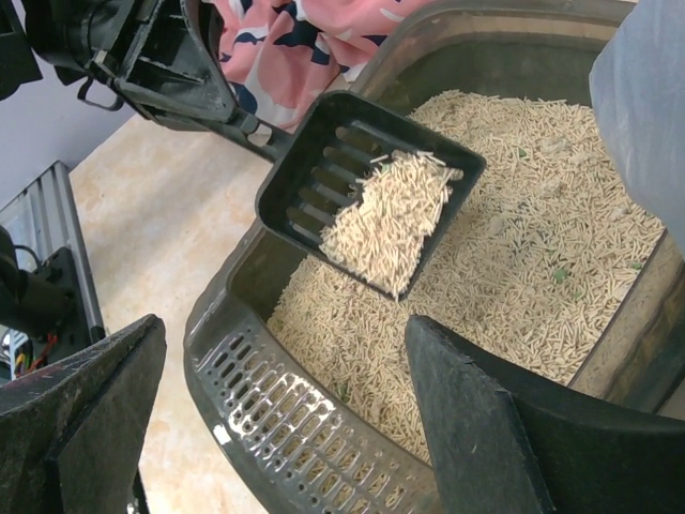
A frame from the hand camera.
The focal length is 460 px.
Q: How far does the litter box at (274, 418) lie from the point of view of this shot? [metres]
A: 0.276 m
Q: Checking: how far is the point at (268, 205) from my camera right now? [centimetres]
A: 28.7 cm
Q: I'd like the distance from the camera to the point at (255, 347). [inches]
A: 12.0 in
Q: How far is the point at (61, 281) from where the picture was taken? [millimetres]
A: 528 mm
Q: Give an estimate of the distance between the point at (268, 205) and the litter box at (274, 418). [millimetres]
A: 130 mm
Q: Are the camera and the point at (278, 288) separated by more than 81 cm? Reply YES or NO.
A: NO
